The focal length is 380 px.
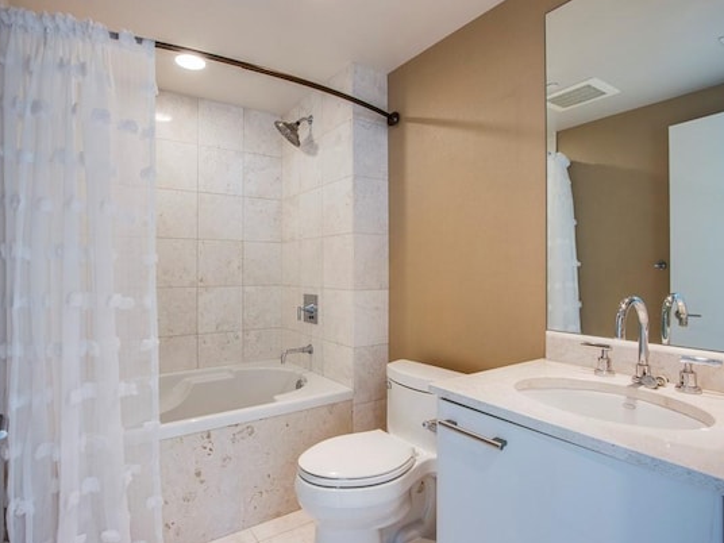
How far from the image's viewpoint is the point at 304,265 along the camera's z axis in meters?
2.68

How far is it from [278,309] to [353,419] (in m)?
1.12

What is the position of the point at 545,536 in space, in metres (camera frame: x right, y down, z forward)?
(0.43, 0.63, 0.95)

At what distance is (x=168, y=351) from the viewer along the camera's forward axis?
250 centimetres

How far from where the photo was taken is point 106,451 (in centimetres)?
125

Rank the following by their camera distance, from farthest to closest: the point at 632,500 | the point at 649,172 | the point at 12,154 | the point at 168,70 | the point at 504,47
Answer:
1. the point at 168,70
2. the point at 504,47
3. the point at 649,172
4. the point at 12,154
5. the point at 632,500

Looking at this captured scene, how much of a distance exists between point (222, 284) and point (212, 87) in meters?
1.33

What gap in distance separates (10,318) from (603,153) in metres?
2.09

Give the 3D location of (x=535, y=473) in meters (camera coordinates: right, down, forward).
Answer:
(0.42, 0.49, 0.97)

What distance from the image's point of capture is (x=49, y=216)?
1.18 meters

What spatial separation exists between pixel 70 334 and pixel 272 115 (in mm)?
2254

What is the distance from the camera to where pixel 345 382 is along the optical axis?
2258mm

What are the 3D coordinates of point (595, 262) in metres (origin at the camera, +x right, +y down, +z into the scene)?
(0.86, -0.03, 1.49)

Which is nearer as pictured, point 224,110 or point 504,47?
point 504,47

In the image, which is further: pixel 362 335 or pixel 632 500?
pixel 362 335

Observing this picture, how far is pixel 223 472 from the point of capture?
1.79m

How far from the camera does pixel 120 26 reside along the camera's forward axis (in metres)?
1.76

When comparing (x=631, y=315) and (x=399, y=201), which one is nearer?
(x=631, y=315)

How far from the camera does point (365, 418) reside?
2254 millimetres

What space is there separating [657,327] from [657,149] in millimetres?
579

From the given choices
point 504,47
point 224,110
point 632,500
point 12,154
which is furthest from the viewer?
point 224,110

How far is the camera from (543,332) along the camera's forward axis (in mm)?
1593

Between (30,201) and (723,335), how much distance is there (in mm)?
2140
